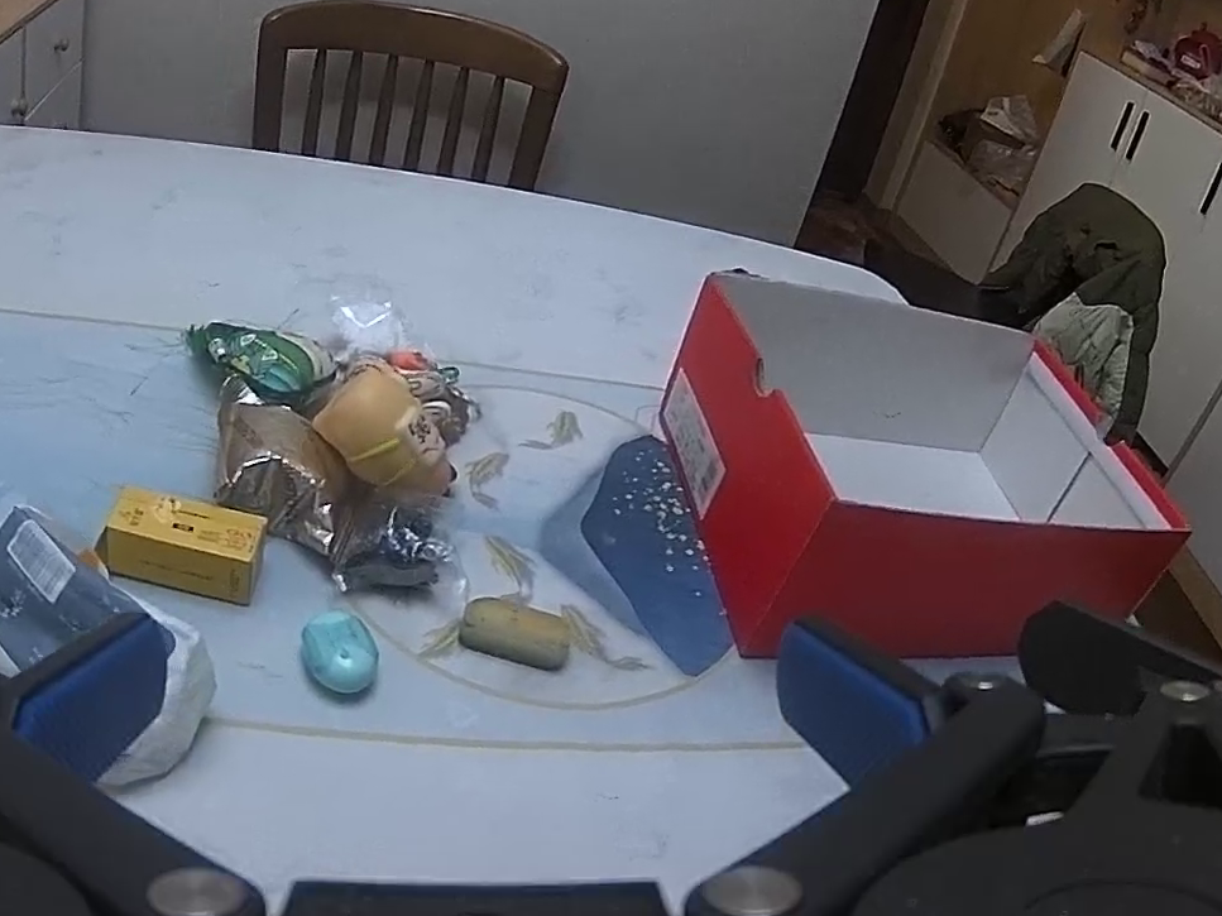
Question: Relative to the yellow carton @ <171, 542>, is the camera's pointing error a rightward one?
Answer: yes

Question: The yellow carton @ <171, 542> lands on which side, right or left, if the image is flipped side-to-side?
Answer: right

